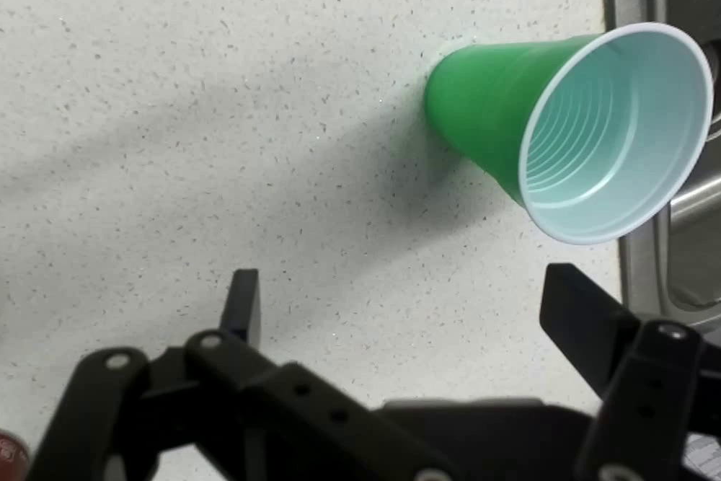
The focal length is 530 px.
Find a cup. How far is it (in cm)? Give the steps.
Pixel: (485, 96)
Opposite edges: (561, 40), (588, 243)
Apparent span = sqrt((588 - 561)**2 + (243 - 40)**2) = 205 px
Physical span ~ 8.8 cm
Distance from the camera = focal length * physical span / apparent span = 530 * 8.8 / 205 = 22.8 cm
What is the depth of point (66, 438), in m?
0.084
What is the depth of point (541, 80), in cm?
20.4
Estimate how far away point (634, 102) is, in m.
0.250
